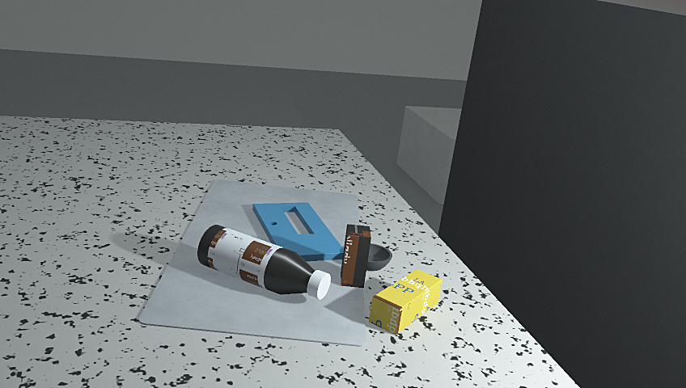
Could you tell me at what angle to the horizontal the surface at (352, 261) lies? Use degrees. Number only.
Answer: 90
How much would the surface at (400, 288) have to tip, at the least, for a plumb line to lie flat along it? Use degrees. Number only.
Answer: 90
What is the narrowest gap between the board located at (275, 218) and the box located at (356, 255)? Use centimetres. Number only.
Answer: 3.6
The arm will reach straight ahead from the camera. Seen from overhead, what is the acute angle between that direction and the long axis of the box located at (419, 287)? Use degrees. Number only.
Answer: 34
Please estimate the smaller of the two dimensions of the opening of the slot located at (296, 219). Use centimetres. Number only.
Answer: 2.3
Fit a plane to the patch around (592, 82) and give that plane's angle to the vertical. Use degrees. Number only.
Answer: 0
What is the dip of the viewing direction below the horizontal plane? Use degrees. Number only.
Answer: 21
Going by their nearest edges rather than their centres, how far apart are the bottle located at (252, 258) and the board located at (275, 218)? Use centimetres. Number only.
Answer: 3.6
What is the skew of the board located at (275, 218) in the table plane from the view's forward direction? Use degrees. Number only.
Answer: 23
